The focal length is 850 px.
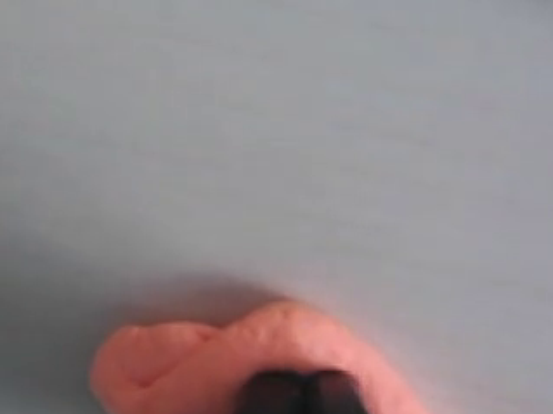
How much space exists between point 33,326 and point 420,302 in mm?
47

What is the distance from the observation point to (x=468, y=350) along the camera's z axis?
0.103m

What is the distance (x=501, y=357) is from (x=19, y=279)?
0.193 feet

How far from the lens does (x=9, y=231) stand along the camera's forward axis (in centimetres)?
10.2

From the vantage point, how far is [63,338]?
0.107 metres

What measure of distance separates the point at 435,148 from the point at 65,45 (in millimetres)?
42

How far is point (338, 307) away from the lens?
102 millimetres

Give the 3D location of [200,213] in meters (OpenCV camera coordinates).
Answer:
(-0.009, 0.001, 0.099)

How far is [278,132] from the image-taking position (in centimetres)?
9.5

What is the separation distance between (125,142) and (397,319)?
0.125ft

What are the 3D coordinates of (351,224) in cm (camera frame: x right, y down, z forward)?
(0.9, 0.2, 9.8)

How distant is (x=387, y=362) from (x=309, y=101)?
34 millimetres

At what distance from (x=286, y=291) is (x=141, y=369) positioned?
2.2 centimetres

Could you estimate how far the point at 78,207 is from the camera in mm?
100

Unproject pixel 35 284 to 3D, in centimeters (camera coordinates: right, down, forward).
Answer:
(-2.9, 0.9, 10.4)

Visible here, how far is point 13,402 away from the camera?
0.110 m

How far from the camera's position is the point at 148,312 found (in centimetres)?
10.5

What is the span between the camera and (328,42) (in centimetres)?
9.1
